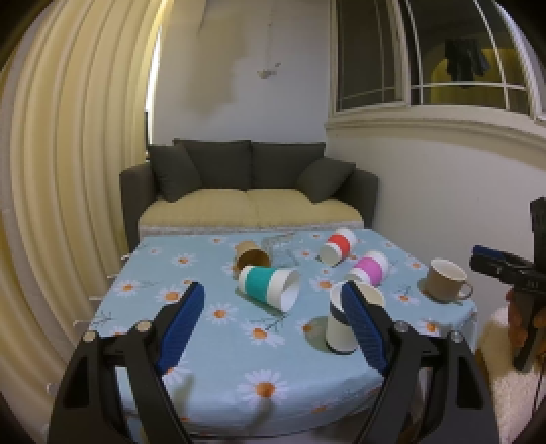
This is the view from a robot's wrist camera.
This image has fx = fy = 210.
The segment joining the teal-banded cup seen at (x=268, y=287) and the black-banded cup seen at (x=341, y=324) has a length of 13.3 centimeters.
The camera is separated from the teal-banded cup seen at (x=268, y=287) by 32.4 centimeters.
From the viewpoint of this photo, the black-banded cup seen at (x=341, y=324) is 23.1 centimeters away.
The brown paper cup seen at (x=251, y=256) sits 42.0 centimeters from the camera.
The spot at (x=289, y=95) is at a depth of 140.7 centimeters.
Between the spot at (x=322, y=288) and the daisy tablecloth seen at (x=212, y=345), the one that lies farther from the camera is the spot at (x=322, y=288).
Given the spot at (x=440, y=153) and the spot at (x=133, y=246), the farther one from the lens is the spot at (x=133, y=246).
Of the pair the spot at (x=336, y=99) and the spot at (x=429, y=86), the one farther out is the spot at (x=336, y=99).
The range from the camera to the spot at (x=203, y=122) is 135.8 centimeters.
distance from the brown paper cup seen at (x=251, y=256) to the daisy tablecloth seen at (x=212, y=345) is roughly 20.1 centimeters
